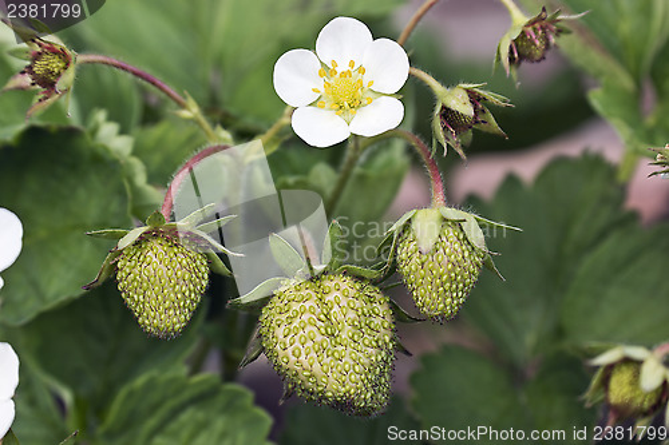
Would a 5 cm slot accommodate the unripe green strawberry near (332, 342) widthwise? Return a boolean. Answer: True
